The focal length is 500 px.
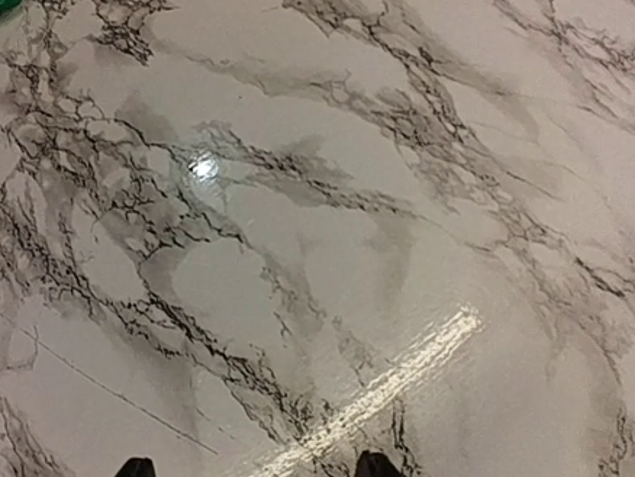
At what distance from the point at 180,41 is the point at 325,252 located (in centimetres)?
18.2

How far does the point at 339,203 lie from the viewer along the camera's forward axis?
24.3cm

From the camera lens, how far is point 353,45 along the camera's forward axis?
0.287 m

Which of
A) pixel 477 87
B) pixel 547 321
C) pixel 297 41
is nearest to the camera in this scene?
pixel 547 321

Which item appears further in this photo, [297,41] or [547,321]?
[297,41]

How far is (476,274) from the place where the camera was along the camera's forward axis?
22.1 centimetres

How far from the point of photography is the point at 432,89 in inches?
10.52

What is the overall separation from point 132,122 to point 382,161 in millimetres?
150

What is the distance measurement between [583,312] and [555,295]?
0.016 m

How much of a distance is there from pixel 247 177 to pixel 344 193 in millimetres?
51

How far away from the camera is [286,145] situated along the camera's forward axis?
10.28 inches

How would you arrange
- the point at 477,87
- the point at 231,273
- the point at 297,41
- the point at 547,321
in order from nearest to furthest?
the point at 547,321, the point at 231,273, the point at 477,87, the point at 297,41

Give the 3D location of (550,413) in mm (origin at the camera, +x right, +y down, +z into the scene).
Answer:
(101, 74, 192)

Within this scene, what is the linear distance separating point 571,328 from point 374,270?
0.096 metres

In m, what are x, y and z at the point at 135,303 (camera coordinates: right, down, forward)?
(-0.088, 0.032, 0.232)

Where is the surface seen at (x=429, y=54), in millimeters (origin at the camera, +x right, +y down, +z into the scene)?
(68, -107, 278)

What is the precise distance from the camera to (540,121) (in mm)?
252

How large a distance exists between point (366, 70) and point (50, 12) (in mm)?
278

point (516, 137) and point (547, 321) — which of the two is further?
point (516, 137)

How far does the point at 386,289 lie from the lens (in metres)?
0.223

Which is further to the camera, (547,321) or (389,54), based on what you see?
(389,54)

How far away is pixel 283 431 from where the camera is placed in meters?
0.201

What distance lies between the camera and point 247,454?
7.80 inches
